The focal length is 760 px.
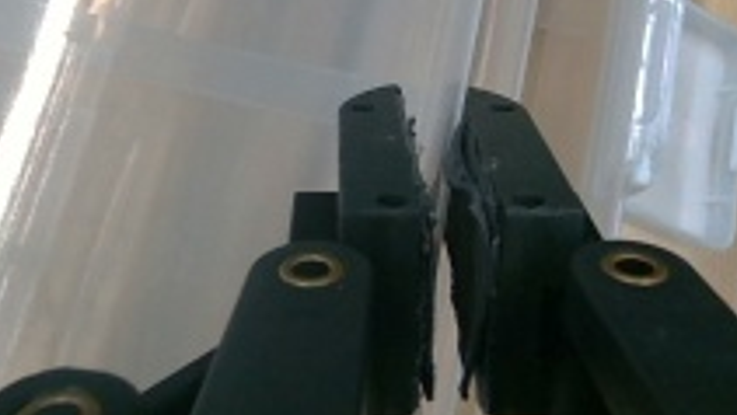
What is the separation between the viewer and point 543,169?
0.09 meters

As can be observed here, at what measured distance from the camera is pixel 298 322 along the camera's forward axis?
70 millimetres

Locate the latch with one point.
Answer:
(686,113)

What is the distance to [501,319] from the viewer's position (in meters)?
0.09

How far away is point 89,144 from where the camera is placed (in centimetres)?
19.2

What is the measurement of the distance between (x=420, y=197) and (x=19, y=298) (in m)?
0.13

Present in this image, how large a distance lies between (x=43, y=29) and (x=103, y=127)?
1.24 inches

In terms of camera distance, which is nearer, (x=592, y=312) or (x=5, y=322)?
(x=592, y=312)

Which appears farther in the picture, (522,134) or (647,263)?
(522,134)

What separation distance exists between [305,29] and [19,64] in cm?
7.5

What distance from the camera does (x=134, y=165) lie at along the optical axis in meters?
0.19

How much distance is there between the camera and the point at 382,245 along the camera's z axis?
0.09 meters

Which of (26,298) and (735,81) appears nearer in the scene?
(26,298)

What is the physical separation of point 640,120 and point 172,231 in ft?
0.39

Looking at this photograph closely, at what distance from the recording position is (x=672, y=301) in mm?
72

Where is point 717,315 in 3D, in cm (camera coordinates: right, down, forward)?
(3.2, 1.0, 6.9)

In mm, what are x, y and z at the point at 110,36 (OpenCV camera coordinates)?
(-68, -45, 198)

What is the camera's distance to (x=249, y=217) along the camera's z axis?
0.19 metres
